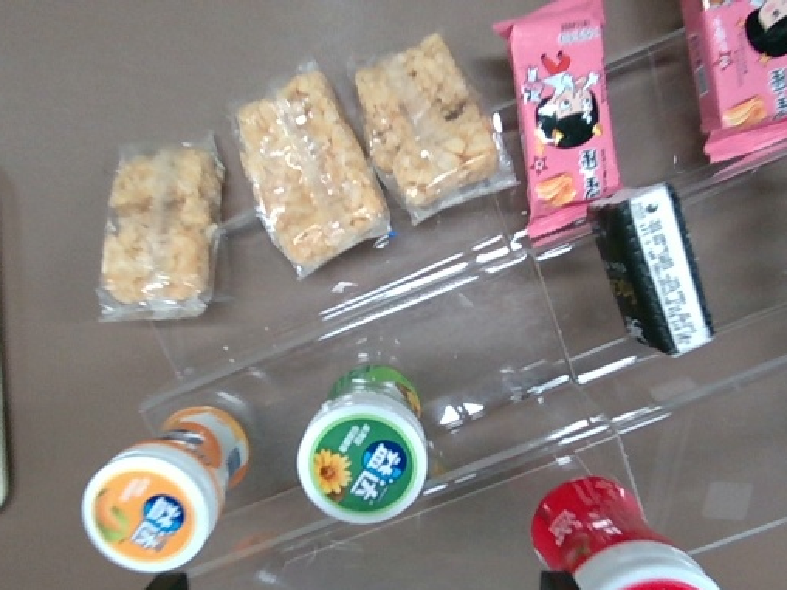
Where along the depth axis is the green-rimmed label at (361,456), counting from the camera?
250 millimeters.
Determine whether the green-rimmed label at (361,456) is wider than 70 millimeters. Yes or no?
No.
